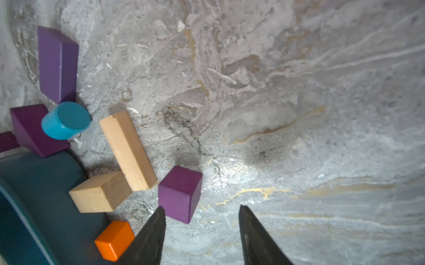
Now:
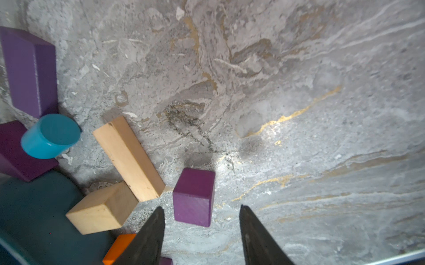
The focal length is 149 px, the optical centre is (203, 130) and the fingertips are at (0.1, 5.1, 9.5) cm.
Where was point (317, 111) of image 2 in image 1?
[301, 128]
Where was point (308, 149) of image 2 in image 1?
[291, 164]
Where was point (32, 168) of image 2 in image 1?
[47, 146]
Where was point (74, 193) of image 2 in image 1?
[79, 174]
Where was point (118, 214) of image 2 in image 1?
[112, 199]
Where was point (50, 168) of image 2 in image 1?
[62, 149]
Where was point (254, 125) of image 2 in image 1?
[240, 134]
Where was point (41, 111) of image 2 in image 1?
[61, 98]
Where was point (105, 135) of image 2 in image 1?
[109, 125]
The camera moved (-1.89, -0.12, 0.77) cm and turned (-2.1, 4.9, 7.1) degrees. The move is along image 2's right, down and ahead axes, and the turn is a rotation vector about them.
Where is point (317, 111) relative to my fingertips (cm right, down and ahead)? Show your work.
Match in image 1: (301, 128)
Lens distortion: small
With the camera's turn undone = (301, 128) rotated by (2.1, -4.9, -7.1) degrees = (283, 112)
Shift in x = 283 − 317 = -34 px
Pixels from centre = 283 − 203 = 80 px
Depth = (focal length × move right − pixels from centre × move ahead) ÷ shift = (149 × (-1.89) − 80 × 0.77) ÷ (-34) = (-281.61 − 61.6) ÷ (-34) = -343.21 ÷ (-34) = 10.1 cm
Right of the camera = (x − centre x) × depth ÷ focal length = (317 − 203) × 10.1 ÷ 149 = 7.7 cm
Down from the camera = (y − centre y) × depth ÷ focal length = (111 − 130) × 10.1 ÷ 149 = -1.3 cm
Offset = (right, down, depth) − fingertips = (7.7, -1.3, 10.1) − (0.1, 5.1, 9.5) = (7.6, -6.4, 0.6) cm
Is that point where the fingertips would close? no
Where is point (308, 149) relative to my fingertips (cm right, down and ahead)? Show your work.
Match in image 1: (291, 164)
Lens distortion: small
With the camera's turn undone = (291, 164) rotated by (2.1, -4.9, -7.1) degrees = (277, 147)
Shift in x = 277 − 308 = -31 px
Pixels from centre = 277 − 203 = 74 px
Depth = (focal length × move right − pixels from centre × move ahead) ÷ shift = (149 × (-1.89) − 74 × 0.77) ÷ (-31) = (-281.61 − 56.98) ÷ (-31) = -338.59 ÷ (-31) = 10.9 cm
Right of the camera = (x − centre x) × depth ÷ focal length = (308 − 203) × 10.9 ÷ 149 = 7.7 cm
Down from the camera = (y − centre y) × depth ÷ focal length = (149 − 130) × 10.9 ÷ 149 = 1.4 cm
Offset = (right, down, depth) − fingertips = (7.7, 1.4, 10.9) − (0.1, 5.1, 9.5) = (7.6, -3.7, 1.4) cm
Is that point where the fingertips would close? no
